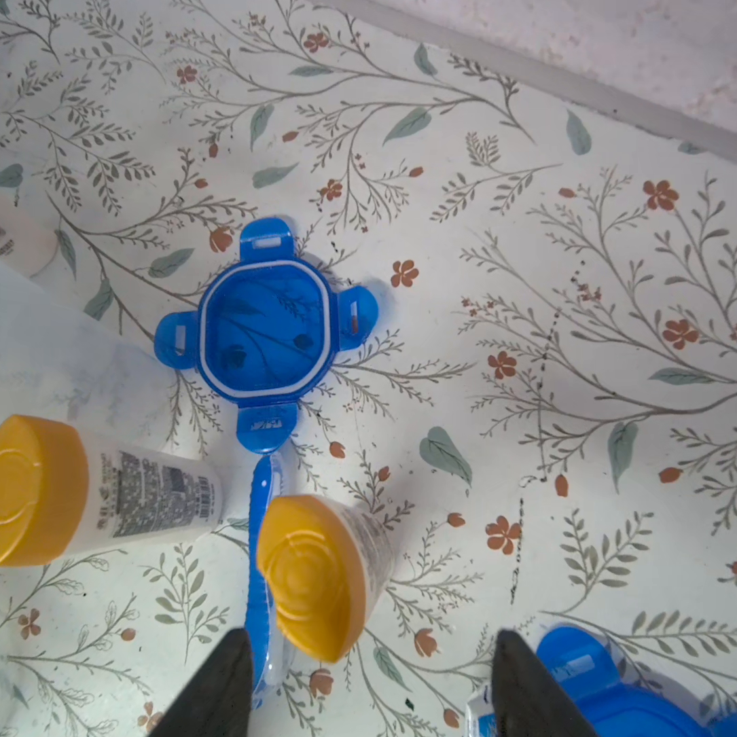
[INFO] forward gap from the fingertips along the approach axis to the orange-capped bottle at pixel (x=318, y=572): 2 cm.
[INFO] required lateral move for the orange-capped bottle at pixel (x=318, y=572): Left.
